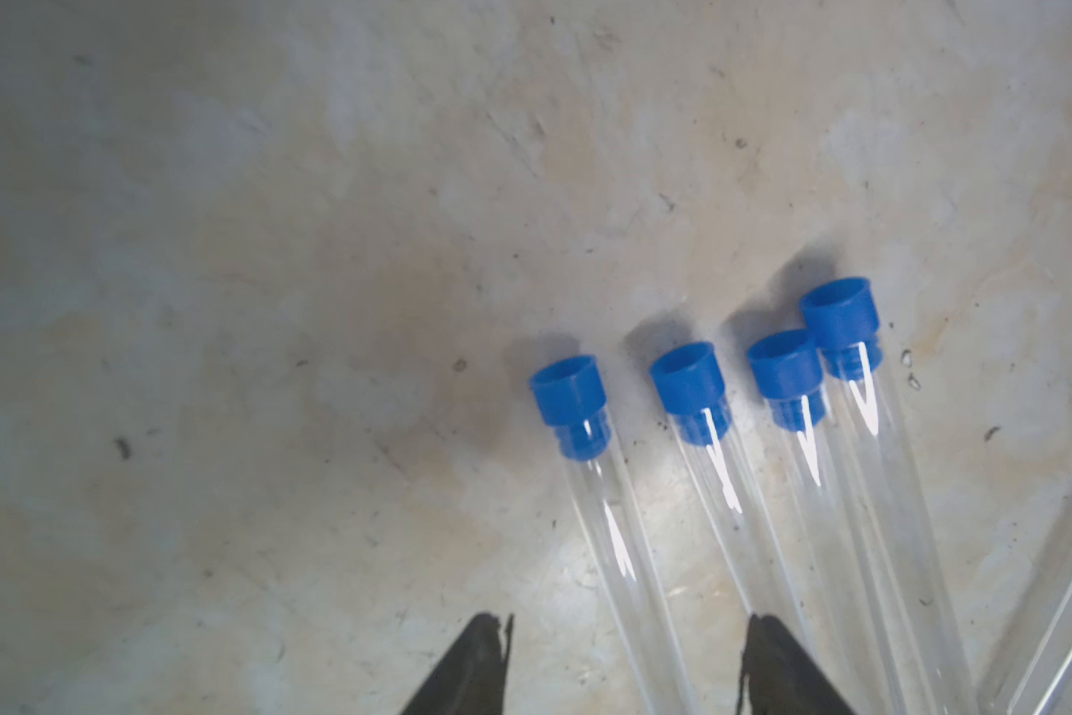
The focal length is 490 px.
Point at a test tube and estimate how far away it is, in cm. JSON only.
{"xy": [567, 385], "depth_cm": 10.7}
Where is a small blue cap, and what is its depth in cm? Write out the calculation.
Position in the image: (841, 317)
Edges: (831, 282), (849, 346)
Size in the image = √((849 - 831)² + (346 - 282)²) = 66 px
Physical size ≈ 1.5 cm
Depth = focal length × physical size / size in the image = 490 × 1.5 / 66 = 11.1 cm
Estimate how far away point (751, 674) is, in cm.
9.1
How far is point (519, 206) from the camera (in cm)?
10.5
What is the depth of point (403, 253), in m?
0.105
